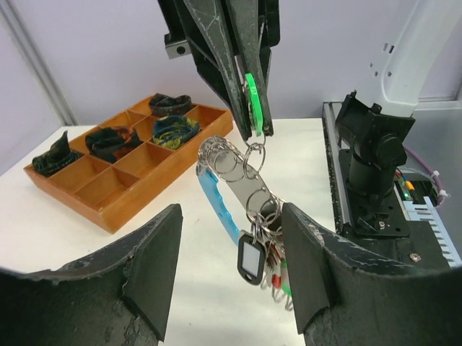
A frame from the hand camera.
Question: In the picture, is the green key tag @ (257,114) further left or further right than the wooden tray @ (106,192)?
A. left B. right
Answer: B

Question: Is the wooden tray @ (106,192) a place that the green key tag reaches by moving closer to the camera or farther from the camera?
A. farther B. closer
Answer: A

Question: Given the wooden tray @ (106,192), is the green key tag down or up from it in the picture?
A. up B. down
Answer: A

